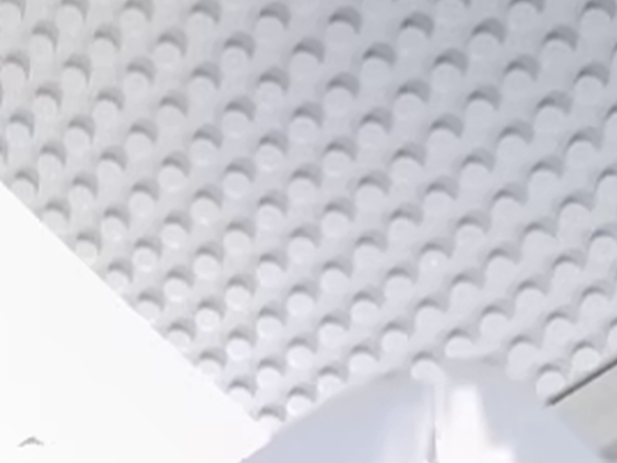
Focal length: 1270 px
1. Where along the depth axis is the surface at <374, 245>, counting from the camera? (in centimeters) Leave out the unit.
21.7
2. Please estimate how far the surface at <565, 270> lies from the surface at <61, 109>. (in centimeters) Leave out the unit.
9.1
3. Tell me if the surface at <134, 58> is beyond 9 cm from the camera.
Yes.
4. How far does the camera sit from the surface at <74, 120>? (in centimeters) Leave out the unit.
21.9
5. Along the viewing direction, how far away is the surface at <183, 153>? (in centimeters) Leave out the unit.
21.8
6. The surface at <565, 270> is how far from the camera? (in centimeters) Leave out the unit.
21.2
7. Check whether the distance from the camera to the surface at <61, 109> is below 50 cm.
Yes.
